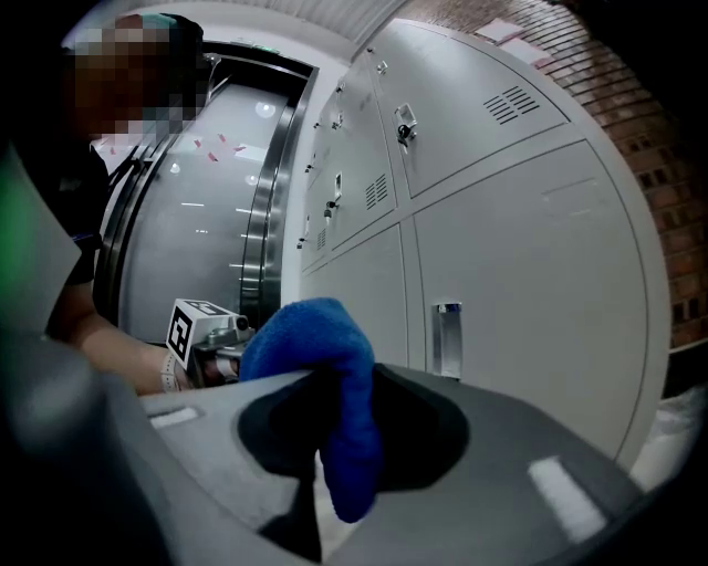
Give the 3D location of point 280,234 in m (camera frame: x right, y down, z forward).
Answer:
(-0.356, -0.222, 0.741)

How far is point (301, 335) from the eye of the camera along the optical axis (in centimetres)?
8.5

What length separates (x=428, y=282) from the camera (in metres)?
0.226

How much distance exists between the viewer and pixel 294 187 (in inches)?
32.29

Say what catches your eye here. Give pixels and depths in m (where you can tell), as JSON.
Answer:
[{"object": "cloth", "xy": [321, 343], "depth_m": 0.086}, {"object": "door", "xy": [531, 287]}]

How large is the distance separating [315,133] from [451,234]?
1267 millimetres

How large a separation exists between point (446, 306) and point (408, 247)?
11.2 centimetres

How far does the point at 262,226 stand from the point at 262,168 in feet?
1.328

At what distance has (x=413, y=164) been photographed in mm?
257

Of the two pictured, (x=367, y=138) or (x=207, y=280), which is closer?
(x=367, y=138)

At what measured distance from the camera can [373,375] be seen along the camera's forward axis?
0.095 m

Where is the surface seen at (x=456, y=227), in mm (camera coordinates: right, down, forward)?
(133, -72, 195)

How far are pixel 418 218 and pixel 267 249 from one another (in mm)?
689

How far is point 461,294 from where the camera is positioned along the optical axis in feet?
0.608

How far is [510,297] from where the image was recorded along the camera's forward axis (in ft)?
0.453

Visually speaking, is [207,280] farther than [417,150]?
Yes

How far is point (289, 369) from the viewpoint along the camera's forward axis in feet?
0.266

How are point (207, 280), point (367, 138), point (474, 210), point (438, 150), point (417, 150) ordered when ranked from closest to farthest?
point (474, 210) < point (438, 150) < point (417, 150) < point (367, 138) < point (207, 280)
